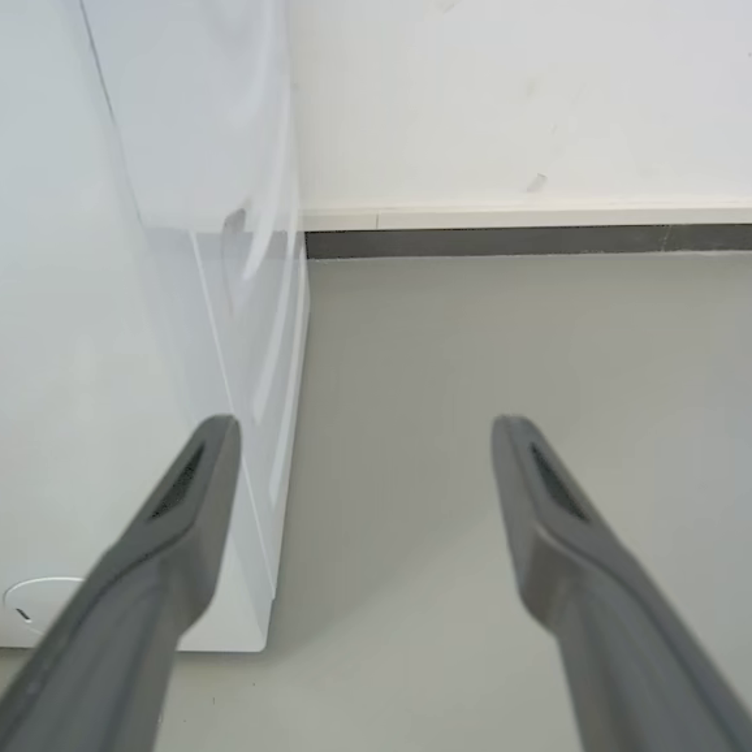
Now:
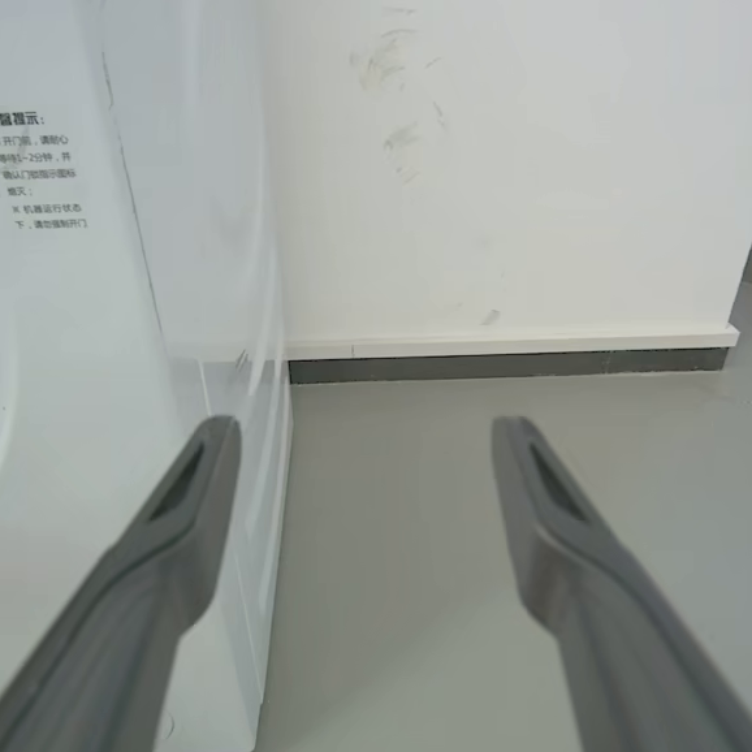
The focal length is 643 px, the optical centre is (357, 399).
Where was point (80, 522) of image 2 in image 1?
[38, 399]
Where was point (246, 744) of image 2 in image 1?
[257, 643]
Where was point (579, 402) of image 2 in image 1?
[630, 283]
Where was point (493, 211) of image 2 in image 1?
[548, 48]
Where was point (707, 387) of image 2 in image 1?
out of view
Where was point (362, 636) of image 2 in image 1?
[382, 532]
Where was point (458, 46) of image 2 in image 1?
out of view
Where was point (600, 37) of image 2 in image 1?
out of view
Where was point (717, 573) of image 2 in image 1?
out of view
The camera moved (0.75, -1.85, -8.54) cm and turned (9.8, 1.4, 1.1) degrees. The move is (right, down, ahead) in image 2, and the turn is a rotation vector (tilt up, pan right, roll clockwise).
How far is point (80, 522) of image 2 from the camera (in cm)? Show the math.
Match in image 1: (38, 399)
Lens distortion: small
Corrected for the turn = (38, 399) rotated by (-9.8, -1.4, -1.1) degrees = (14, 517)
Shift in x = 14 - 80 = -66 px
Pixels from centre = 14 - 357 = -343 px
Depth = (focal length * move right - pixels from centre * move ahead) / shift = (643 * 0.75 - (-343) * (-8.54)) / (-66) = (482.25 - 2929.22) / (-66) = -2446.97 / (-66) = 37.1 cm
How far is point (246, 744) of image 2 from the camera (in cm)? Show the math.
Match in image 1: (257, 643)
Lens distortion: small
Corrected for the turn = (257, 643) rotated by (-9.8, -1.4, -1.1) degrees = (238, 783)
Shift in y = 783 - 744 = 39 px
Pixels from centre = 783 - 399 = 384 px
Depth = (focal length * move down - pixels from centre * move ahead) / shift = (643 * (-1.85) - 384 * (-8.54)) / 39 = (-1189.55 - (-3279.36)) / 39 = 2089.81 / 39 = 53.6 cm
